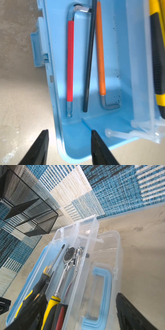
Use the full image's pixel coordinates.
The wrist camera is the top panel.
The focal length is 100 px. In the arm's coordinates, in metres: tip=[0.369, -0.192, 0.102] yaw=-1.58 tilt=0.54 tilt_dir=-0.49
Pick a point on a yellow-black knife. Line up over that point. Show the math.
Yellow-black knife: pixel (163, 70)
Going straight down, the gripper lands at: (55, 111)
Gap right in the picture ~ 0.118 m
Gap up in the picture ~ 0.061 m
Picture right, in the arm's axes = (cos(yaw), sin(yaw)) = (cos(-1.58), sin(-1.58)) = (-0.009, -1.000)
Picture up, in the arm's axes = (-sin(yaw), cos(yaw)) = (1.000, -0.009)
Move = gap right * picture right + gap up * picture up = 0.118 * (-0.009, -1.000) + 0.061 * (1.000, -0.009) = (0.060, -0.119) m
New position = tip + move = (0.369, -0.192) + (0.060, -0.119) = (0.429, -0.311) m
Distance to move = sqrt(0.060**2 + (-0.119)**2) = 0.133 m
Lined up to begin with (within 0.02 m)? 0.133 >= 0.02, so no
